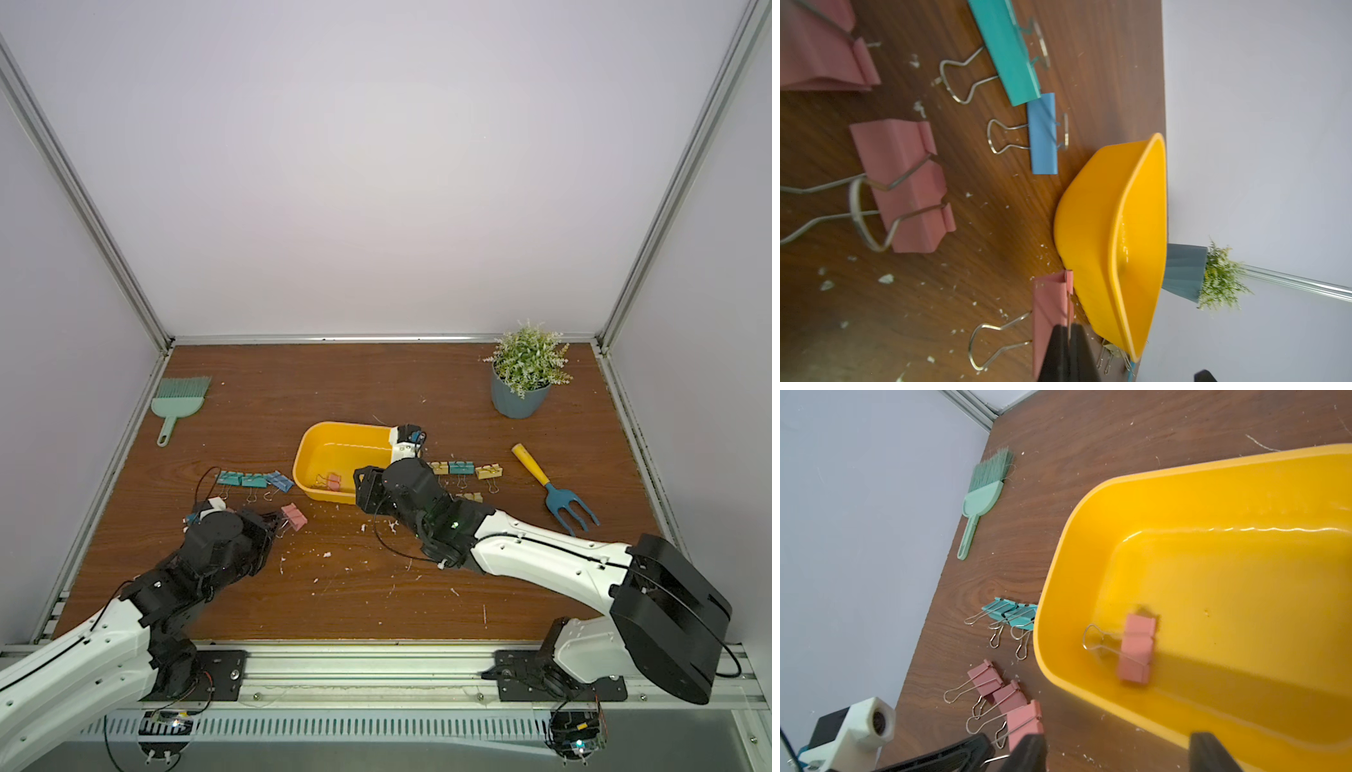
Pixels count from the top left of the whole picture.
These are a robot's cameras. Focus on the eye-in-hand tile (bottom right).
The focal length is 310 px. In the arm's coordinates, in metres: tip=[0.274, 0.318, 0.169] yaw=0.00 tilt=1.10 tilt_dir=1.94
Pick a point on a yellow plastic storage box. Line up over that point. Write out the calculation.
Yellow plastic storage box: pixel (1244, 499)
Where the gripper would land: (1237, 760)
Offset right in the image: about 0.048 m
Offset up in the image: about 0.153 m
Image right, in the arm's axes = (cos(yaw), sin(yaw)) = (cos(0.00), sin(0.00)) = (1.000, 0.000)
Image up, in the arm's axes = (-sin(yaw), cos(yaw)) = (0.000, 1.000)
Move = offset right * image right + offset up * image up = 0.048 * (1.000, 0.000) + 0.153 * (0.000, 1.000) = (0.048, 0.153) m
New position = tip + move = (0.274, 0.318) + (0.048, 0.153) = (0.322, 0.471) m
Distance to move = sqrt(0.048^2 + 0.153^2) = 0.160 m
Lined up already (within 0.02 m)? 0.160 >= 0.02, so no
